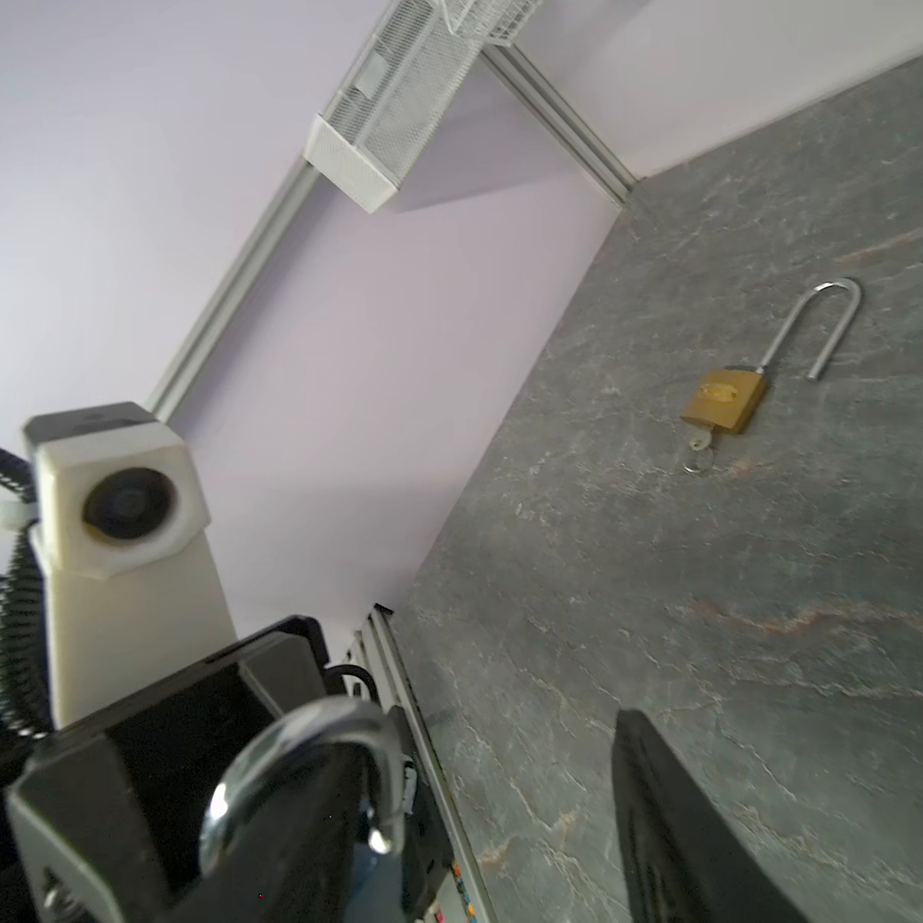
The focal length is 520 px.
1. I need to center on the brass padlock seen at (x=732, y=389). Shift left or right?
right
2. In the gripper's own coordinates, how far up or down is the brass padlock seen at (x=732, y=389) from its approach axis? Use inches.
2.2 inches down
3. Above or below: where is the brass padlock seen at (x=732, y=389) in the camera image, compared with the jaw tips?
above
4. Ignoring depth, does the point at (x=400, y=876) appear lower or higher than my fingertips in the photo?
lower
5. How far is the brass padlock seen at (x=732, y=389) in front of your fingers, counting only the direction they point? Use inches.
12.1 inches
